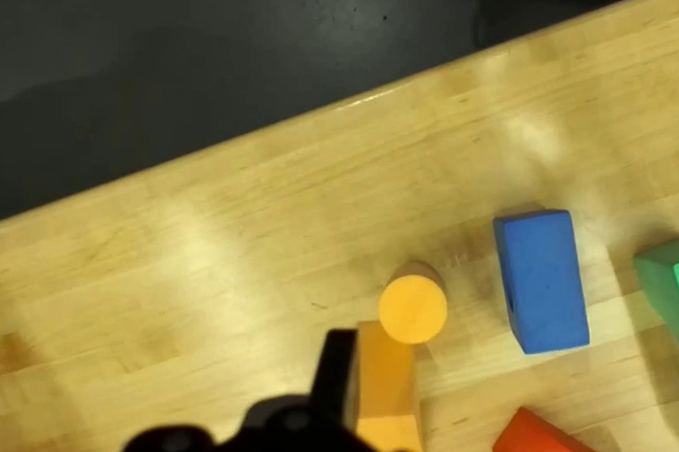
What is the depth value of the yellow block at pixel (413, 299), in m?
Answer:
0.356
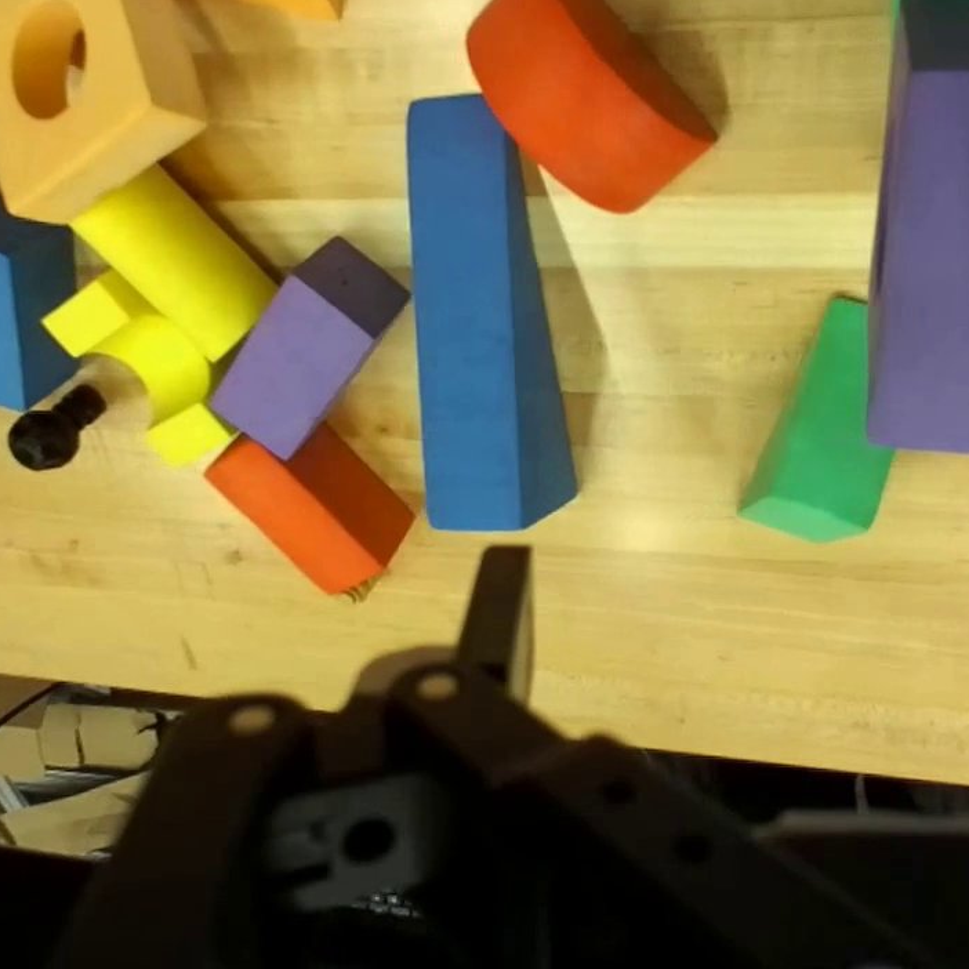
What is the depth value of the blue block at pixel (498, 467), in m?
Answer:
0.353
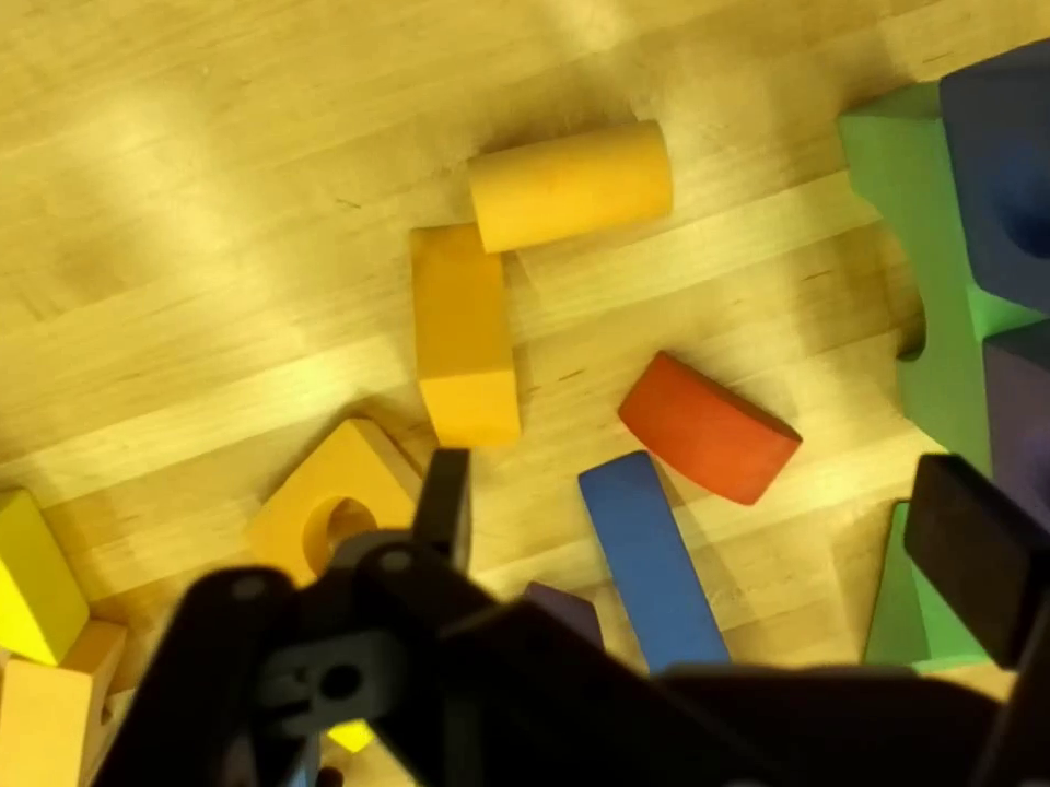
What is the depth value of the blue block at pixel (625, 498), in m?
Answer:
0.374
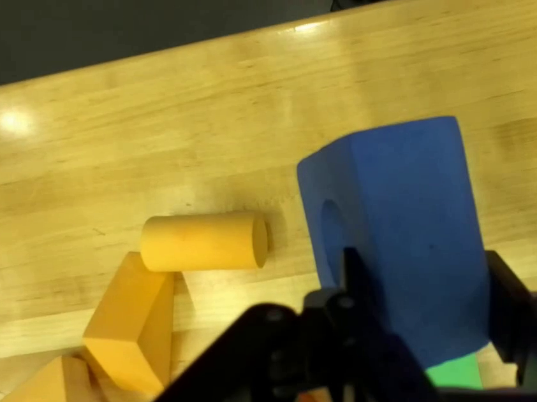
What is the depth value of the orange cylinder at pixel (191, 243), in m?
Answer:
0.298
